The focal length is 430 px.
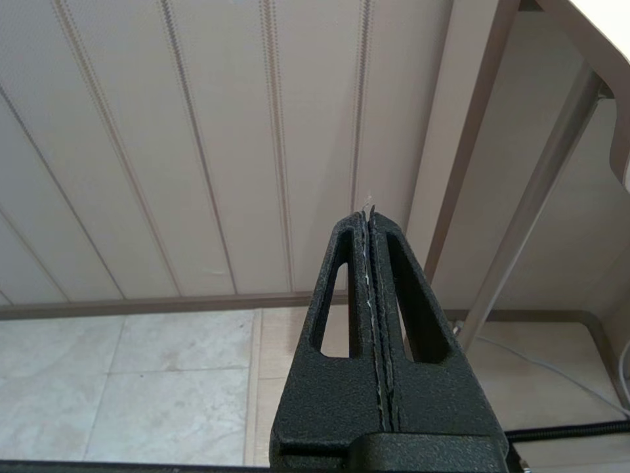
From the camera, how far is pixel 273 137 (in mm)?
618

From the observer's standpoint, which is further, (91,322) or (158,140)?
(91,322)

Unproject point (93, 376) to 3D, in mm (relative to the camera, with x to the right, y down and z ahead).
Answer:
(-414, 261, 809)

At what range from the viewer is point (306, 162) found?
652 millimetres

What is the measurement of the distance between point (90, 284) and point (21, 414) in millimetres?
251

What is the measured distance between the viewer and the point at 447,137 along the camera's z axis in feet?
1.645

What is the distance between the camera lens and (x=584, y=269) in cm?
77.8

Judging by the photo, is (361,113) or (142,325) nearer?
(361,113)

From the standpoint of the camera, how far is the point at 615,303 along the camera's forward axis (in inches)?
32.34

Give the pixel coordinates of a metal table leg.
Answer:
(537, 198)

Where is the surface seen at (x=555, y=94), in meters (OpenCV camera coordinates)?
(0.299, -0.177, 0.525)

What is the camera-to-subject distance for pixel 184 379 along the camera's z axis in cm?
79.8

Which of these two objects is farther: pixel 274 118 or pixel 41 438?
pixel 41 438

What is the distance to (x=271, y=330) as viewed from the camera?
2.854ft

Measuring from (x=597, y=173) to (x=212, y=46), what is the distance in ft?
1.824

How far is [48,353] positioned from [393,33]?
839 millimetres

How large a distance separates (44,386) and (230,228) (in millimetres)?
462

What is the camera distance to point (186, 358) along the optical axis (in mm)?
826
